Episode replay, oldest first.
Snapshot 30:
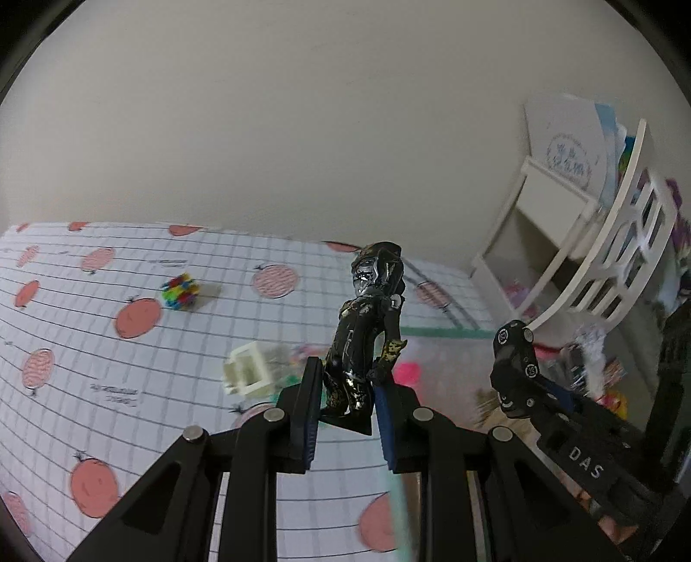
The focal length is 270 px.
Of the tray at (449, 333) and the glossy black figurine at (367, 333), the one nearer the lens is the glossy black figurine.
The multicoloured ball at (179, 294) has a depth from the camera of 25 cm.
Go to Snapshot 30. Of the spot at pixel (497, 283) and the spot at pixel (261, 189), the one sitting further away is the spot at pixel (497, 283).
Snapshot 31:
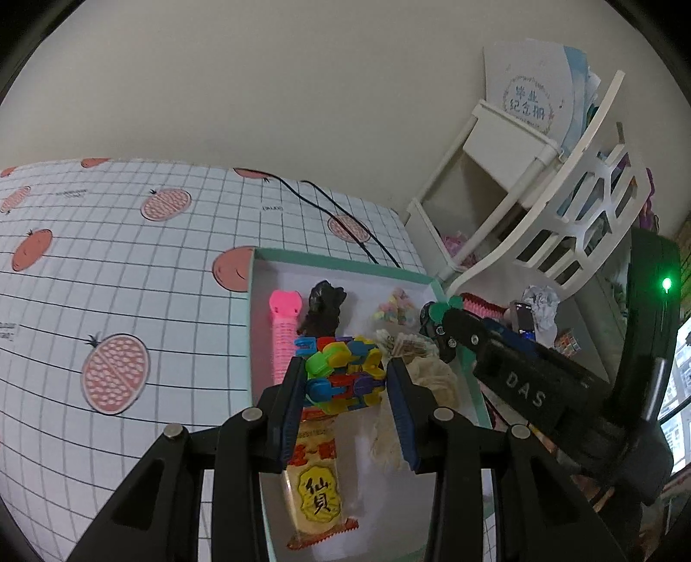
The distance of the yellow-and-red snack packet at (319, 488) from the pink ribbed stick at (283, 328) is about 12 cm.
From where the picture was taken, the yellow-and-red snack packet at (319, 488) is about 13 cm away.
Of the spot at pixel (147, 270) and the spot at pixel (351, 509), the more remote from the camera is the spot at pixel (147, 270).
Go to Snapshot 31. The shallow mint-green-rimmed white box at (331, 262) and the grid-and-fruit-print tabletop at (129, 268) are 20 cm apart.
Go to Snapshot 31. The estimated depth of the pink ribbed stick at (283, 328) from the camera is 20 cm.
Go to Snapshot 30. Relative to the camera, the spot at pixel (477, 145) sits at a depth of 37 cm.
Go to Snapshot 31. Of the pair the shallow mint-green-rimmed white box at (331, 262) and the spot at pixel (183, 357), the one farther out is the shallow mint-green-rimmed white box at (331, 262).
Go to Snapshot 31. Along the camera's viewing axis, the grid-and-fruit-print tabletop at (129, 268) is 18 cm out.
